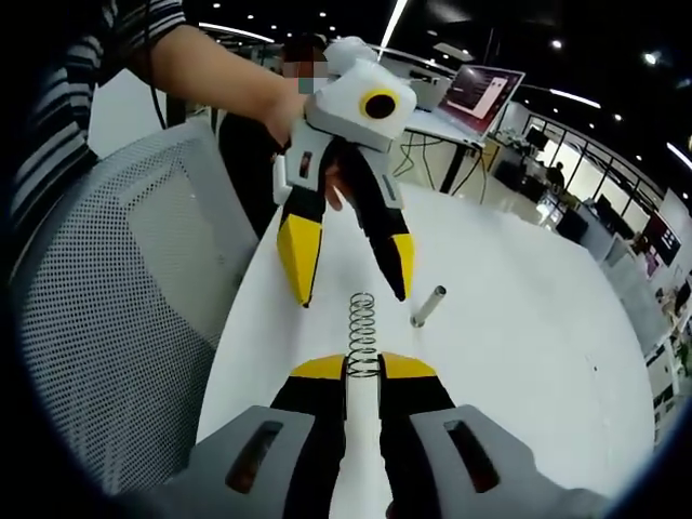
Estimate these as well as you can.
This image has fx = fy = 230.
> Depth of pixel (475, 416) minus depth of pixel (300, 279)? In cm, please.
Approximately -7cm.
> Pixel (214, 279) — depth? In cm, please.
It's 21cm away.
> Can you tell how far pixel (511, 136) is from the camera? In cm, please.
Depth: 375cm.
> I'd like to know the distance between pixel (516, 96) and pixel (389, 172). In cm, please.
The distance is about 661cm.
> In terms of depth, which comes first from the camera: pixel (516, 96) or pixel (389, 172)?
Pixel (389, 172) is closer.
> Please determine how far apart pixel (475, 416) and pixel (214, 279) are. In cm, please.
roughly 25cm
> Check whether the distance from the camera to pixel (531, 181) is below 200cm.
nope
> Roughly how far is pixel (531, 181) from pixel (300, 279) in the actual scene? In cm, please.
I'd say 541cm.
